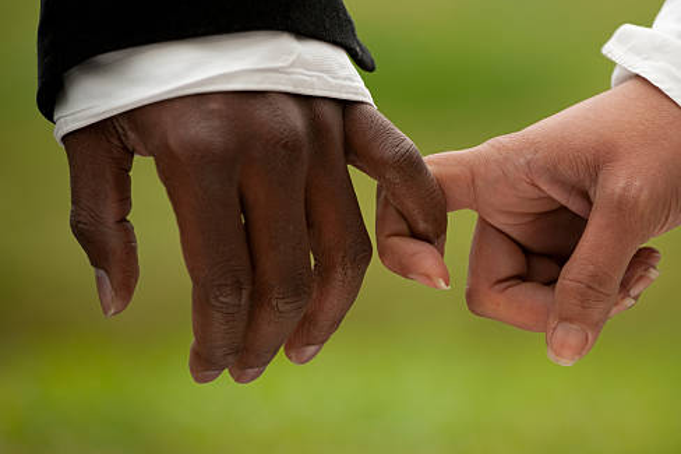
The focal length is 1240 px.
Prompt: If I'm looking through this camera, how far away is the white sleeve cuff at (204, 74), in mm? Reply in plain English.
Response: The estimated depth of the white sleeve cuff at (204, 74) from the camera is 432mm.

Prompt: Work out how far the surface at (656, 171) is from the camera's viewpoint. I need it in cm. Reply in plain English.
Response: Relative to the camera, the surface at (656, 171) sits at a depth of 47.9cm.

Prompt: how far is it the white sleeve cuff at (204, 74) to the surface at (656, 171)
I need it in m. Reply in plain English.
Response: From the white sleeve cuff at (204, 74) to the surface at (656, 171) it is 0.176m.

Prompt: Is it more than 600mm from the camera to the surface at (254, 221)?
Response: No.

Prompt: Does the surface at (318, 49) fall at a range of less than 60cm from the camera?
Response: Yes.

